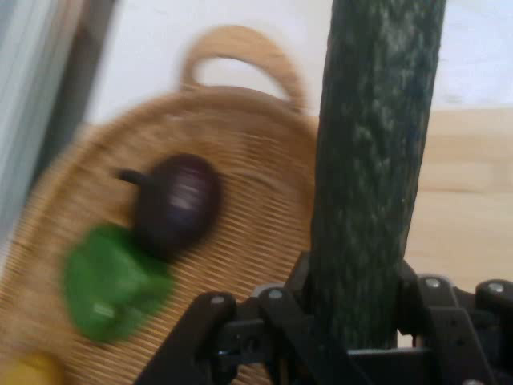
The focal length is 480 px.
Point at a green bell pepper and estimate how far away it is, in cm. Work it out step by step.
Pixel: (116, 285)
Opposite edges: (72, 249), (144, 319)
Size in the image = √((144 − 72)² + (319 − 249)²) = 100 px
Actual size ≈ 7.4 cm
Distance from the camera = focal length × actual size ÷ size in the image = 480 × 7.4 ÷ 100 = 35.5 cm
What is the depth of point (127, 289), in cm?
34.3
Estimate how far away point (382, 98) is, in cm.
12.4
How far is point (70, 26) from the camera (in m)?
0.485
